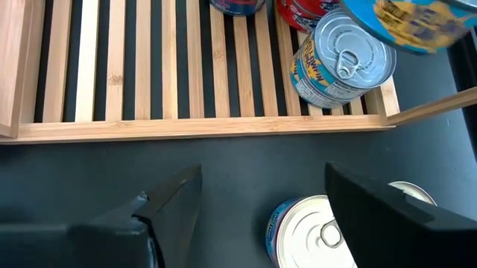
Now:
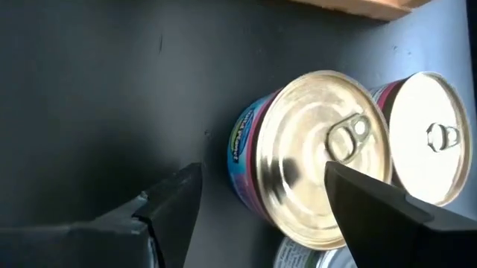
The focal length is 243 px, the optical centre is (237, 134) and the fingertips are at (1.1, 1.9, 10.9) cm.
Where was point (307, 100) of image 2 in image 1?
[308, 212]
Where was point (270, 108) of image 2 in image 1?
[283, 220]
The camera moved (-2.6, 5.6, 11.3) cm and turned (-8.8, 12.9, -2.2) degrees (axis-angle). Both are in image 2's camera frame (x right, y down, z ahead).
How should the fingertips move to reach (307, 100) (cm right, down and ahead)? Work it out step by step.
In image 1: (308, 212)
Lens distortion: small
Corrected for the turn = (308, 212) rotated by (8.8, -12.9, 2.2) degrees = (248, 172)
Shift in y = 172 − 100 = 72 px
Pixels from centre = 172 − 134 = 38 px
Depth = (focal length × move down − pixels from centre × move ahead) / shift = (243 × 5.6 − 38 × 11.3) / 72 = (1360.8 − 429.4) / 72 = 931.4 / 72 = 12.9 cm
Right of the camera = (x − centre x) × depth / focal length = (307 − 237) × 12.9 / 243 = 3.7 cm
Down from the camera = (y − centre y) × depth / focal length = (100 − 134) × 12.9 / 243 = -1.8 cm
From the fingertips = (right, down, depth) − fingertips = (3.7, -1.8, 12.9) − (1.1, 1.9, 10.9) = (2.6, -3.7, 2.0) cm
Would closing now pinch that exact spot? no
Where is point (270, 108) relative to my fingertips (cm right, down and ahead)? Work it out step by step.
In image 1: (283, 220)
Lens distortion: small
Corrected for the turn = (283, 220) rotated by (8.8, -12.9, 2.2) degrees = (224, 179)
Shift in y = 179 − 108 = 71 px
Pixels from centre = 179 − 134 = 45 px
Depth = (focal length × move down − pixels from centre × move ahead) / shift = (243 × 5.6 − 45 × 11.3) / 71 = (1360.8 − 508.5) / 71 = 852.3 / 71 = 12.0 cm
Right of the camera = (x − centre x) × depth / focal length = (270 − 237) × 12.0 / 243 = 1.6 cm
Down from the camera = (y − centre y) × depth / focal length = (108 − 134) × 12.0 / 243 = -1.3 cm
From the fingertips = (right, down, depth) − fingertips = (1.6, -1.3, 12.0) − (1.1, 1.9, 10.9) = (0.5, -3.2, 1.1) cm
Would closing now pinch that exact spot? no
